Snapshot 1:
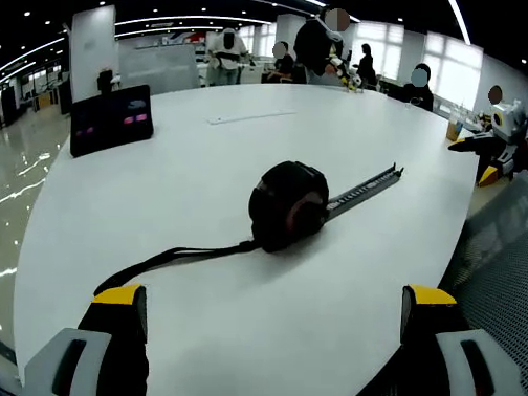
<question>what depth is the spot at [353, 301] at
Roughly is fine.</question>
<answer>About 0.2 m.</answer>
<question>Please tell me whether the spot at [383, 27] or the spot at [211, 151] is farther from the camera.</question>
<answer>The spot at [383, 27].</answer>
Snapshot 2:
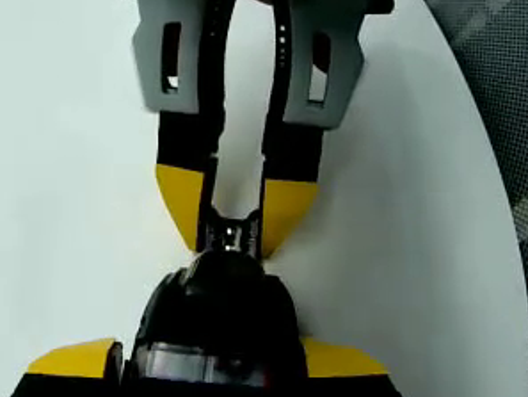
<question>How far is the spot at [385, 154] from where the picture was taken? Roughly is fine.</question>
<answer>About 0.2 m.</answer>
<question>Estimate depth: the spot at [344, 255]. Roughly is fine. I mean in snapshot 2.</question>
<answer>About 0.2 m.</answer>
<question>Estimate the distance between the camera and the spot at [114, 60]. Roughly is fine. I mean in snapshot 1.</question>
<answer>About 3.2 m.</answer>
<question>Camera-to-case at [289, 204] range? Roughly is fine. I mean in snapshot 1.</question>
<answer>About 0.2 m.</answer>
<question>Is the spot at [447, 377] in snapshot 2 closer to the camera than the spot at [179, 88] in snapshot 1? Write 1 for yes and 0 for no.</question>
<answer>1</answer>
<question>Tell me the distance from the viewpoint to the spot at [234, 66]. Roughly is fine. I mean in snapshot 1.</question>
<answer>About 2.6 m.</answer>
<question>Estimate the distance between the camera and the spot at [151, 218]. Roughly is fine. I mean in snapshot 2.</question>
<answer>About 0.2 m.</answer>
